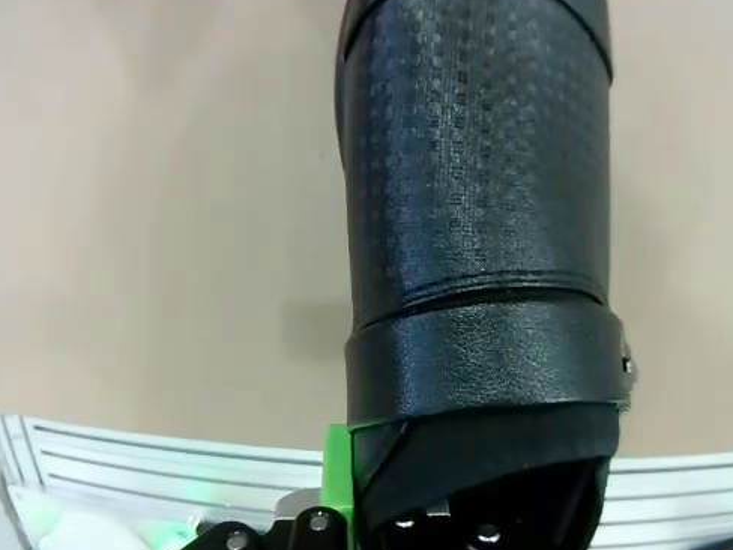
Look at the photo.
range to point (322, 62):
21.9 cm
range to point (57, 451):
47.5 cm
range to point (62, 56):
22.6 cm
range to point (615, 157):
21.7 cm
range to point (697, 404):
24.6 cm
